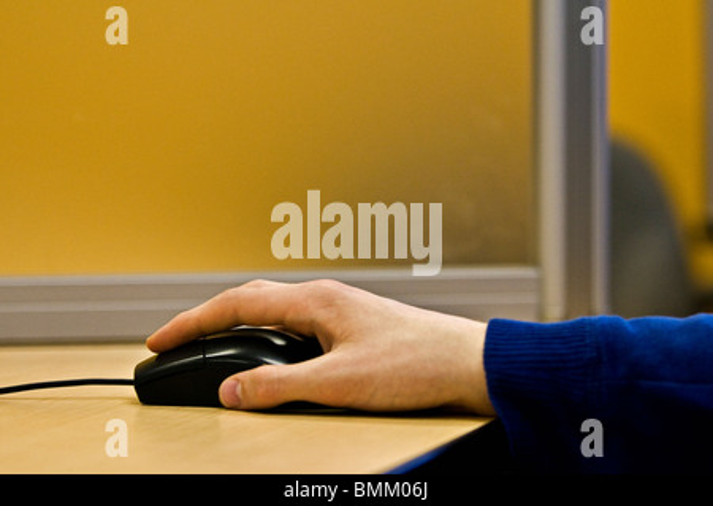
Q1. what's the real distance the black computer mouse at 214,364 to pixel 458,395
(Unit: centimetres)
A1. Roughly 13.2 centimetres.

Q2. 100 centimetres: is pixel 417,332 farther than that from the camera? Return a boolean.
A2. False

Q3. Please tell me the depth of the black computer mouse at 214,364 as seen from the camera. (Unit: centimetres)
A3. Depth: 70.4 centimetres.

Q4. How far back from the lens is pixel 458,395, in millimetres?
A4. About 671 millimetres.

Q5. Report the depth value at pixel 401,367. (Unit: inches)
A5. Roughly 26.6 inches.

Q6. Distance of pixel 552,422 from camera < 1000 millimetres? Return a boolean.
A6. True

